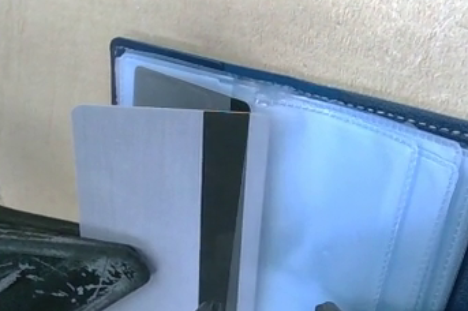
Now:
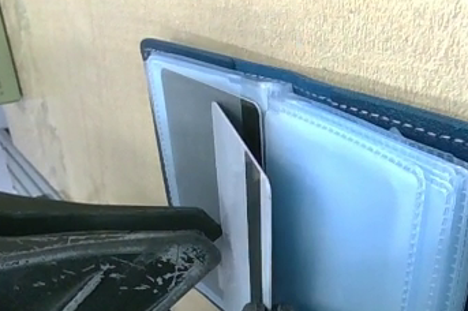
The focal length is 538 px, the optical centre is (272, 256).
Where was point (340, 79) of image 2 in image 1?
[319, 76]
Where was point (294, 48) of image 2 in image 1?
[274, 45]
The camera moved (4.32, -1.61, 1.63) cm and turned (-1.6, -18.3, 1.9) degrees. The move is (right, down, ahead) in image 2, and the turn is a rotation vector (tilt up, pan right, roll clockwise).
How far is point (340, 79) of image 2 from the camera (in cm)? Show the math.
In image 1: (319, 76)
Lens distortion: small
Without the rotation = (319, 76) rotated by (1.6, 18.3, -1.9) degrees = (498, 39)
Disparity in x = 498 - 340 = 158 px
Pixels from centre = 498 - 272 = 226 px
Depth = (focal length * move right - pixels from centre * move ahead) / disparity = (538 * 4.32 - 226 * 1.63) / 158 = (2324.16 - 368.38) / 158 = 1955.78 / 158 = 12.4 cm
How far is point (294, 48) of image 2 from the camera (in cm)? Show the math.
In image 1: (274, 45)
Lens distortion: small
Without the rotation = (274, 45) rotated by (1.6, 18.3, -1.9) degrees = (445, 13)
Disparity in x = 445 - 294 = 151 px
Pixels from centre = 445 - 272 = 173 px
Depth = (focal length * move right - pixels from centre * move ahead) / disparity = (538 * 4.32 - 173 * 1.63) / 151 = (2324.16 - 281.99) / 151 = 2042.17 / 151 = 13.5 cm
